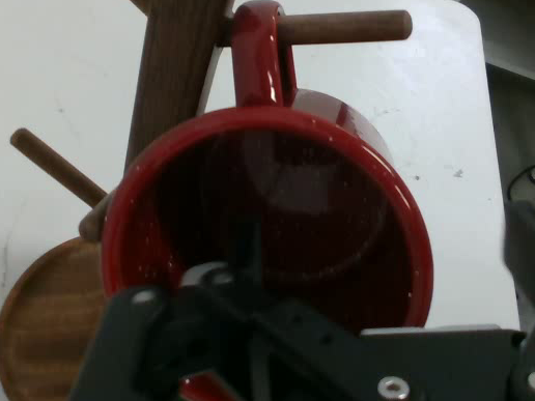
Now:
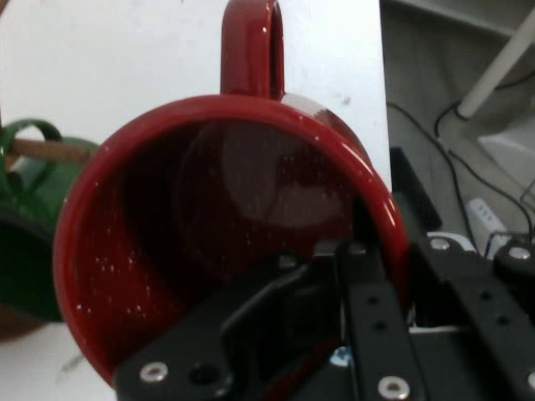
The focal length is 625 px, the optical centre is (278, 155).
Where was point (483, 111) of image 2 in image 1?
out of view
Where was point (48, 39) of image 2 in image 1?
hidden
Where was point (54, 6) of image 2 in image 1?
hidden
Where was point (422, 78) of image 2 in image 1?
hidden
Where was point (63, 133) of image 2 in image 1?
hidden
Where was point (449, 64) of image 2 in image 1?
[522, 126]
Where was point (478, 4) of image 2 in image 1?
out of view
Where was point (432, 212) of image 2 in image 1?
hidden
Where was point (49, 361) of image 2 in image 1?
out of view
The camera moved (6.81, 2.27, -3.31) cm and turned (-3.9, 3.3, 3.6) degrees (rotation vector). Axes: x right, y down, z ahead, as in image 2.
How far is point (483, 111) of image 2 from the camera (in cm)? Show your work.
In image 1: out of view, so can't triangulate
Depth by eye: about 164.2 cm
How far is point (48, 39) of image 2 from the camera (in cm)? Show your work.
In image 1: hidden, so can't triangulate
Depth by eye: about 58.3 cm
